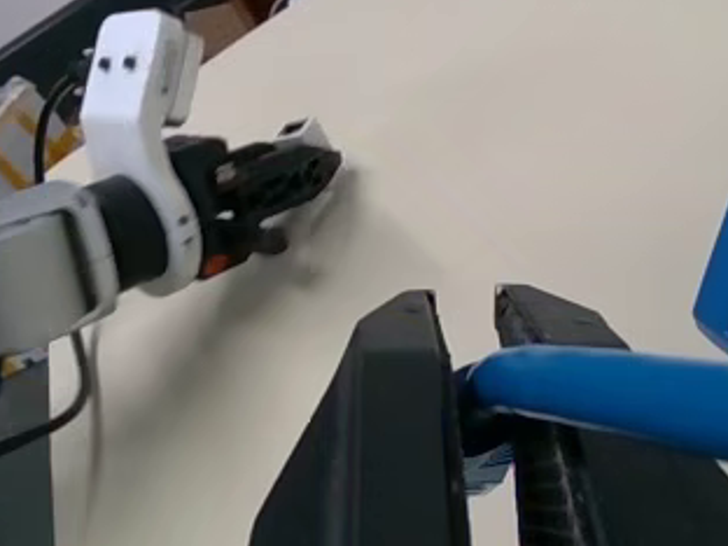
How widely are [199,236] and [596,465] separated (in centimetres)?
34.7

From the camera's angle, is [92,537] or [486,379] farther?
[92,537]

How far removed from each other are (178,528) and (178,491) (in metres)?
0.018

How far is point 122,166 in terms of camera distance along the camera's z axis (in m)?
0.392

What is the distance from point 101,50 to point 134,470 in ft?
0.604

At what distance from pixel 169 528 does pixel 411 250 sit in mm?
150

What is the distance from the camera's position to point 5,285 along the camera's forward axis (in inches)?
13.70

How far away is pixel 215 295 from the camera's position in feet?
1.491

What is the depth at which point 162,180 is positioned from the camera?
1.271ft

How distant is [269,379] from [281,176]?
10.4 cm

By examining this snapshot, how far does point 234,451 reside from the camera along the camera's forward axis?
355 millimetres

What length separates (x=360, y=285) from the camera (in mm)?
398

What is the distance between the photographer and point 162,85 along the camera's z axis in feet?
1.299

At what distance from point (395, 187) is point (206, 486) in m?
0.173

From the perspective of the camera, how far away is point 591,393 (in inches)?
2.61

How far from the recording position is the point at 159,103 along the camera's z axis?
0.395 meters

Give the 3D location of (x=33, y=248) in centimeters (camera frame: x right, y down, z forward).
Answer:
(-12.6, -0.9, 35.1)

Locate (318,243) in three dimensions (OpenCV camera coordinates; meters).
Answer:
(-0.022, -0.014, 0.443)

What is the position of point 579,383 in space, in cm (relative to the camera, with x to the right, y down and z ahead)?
(1.6, 0.8, 6.8)
